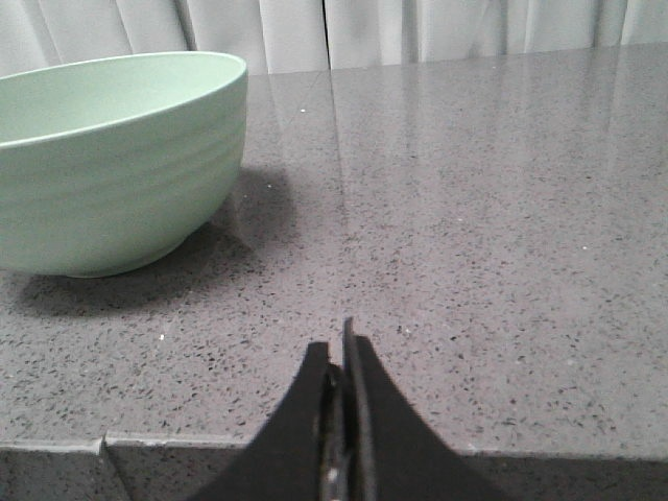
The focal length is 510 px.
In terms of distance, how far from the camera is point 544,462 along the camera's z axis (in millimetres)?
174

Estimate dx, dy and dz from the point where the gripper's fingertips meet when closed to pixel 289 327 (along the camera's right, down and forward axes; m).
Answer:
(-0.022, 0.010, 0.126)

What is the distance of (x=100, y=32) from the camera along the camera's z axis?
0.750 meters

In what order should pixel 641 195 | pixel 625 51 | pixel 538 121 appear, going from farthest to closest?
pixel 625 51, pixel 538 121, pixel 641 195

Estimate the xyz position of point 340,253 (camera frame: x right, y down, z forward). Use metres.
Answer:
(0.006, 0.008, 0.295)

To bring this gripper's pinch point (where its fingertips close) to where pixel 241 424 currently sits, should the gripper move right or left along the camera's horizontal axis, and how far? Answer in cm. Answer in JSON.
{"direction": "left", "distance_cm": 3.7}

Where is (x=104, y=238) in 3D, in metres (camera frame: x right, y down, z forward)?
(-0.109, 0.000, 0.249)

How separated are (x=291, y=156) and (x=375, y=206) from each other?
130mm

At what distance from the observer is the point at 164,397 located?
0.695 feet

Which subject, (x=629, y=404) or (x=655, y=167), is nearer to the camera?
(x=629, y=404)

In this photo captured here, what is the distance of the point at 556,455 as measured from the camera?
0.568 feet

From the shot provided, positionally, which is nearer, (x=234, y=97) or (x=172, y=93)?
(x=234, y=97)

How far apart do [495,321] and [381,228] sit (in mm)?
105

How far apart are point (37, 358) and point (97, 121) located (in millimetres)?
200

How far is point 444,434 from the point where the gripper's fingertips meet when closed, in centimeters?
8.5

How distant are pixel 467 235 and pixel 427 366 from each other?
110 millimetres

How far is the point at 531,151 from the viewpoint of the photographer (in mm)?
398

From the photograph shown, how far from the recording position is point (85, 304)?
27.6 centimetres

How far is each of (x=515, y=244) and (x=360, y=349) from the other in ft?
0.666

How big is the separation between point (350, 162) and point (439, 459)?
36.3 centimetres

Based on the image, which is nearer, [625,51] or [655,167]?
[655,167]

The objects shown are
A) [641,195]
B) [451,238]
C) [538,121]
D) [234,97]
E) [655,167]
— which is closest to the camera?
[234,97]

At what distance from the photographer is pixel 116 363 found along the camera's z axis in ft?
0.762

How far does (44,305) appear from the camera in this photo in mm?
279

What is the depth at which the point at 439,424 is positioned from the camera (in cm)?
18.7

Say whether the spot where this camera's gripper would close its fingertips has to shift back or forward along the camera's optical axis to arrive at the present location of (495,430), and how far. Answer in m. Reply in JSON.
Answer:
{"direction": "forward", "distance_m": 0.066}

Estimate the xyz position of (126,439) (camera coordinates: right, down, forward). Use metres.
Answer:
(-0.077, 0.076, 0.196)
